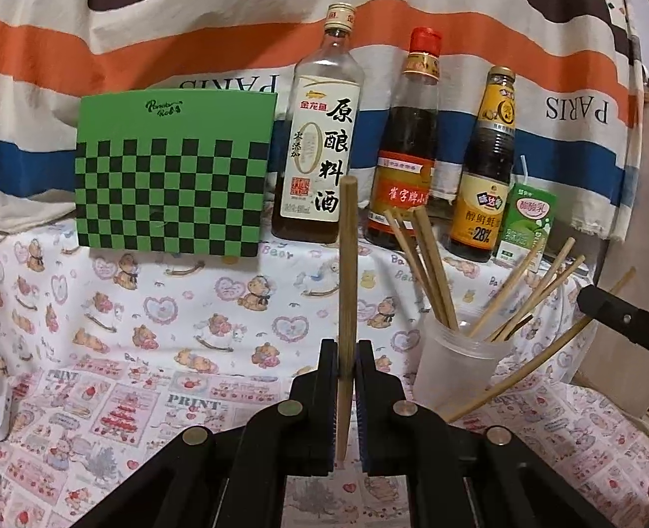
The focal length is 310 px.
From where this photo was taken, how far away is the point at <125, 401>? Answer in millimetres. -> 230 millimetres.
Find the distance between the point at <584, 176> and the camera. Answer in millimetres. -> 274 millimetres.
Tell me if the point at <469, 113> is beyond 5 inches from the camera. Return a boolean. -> True
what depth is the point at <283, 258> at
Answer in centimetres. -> 27.4 centimetres.
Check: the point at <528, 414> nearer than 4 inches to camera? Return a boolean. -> False
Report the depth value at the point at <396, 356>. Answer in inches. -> 13.3 inches.
